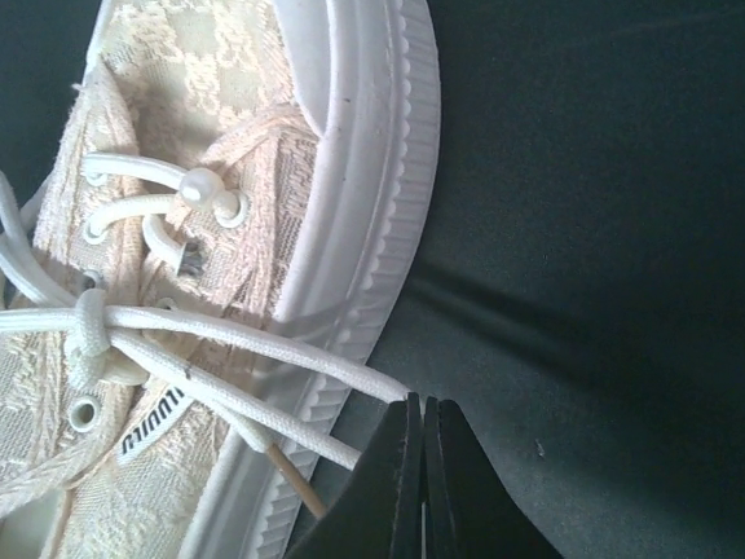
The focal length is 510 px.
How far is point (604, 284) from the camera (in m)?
0.126
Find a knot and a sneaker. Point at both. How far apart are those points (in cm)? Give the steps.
Knot: pixel (87, 344), depth ~ 11.2 cm
Sneaker: pixel (228, 208), depth ~ 11.2 cm
Gap in the image plane ~ 4.4 cm
Depth gap = 11.2 - 11.2 = 0.0 cm
Distance = sqrt(gap in the image plane**2 + depth gap**2) = sqrt(4.4**2 + 0.0**2) = 4.4 cm
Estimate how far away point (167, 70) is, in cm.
13.6
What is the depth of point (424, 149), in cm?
13.2
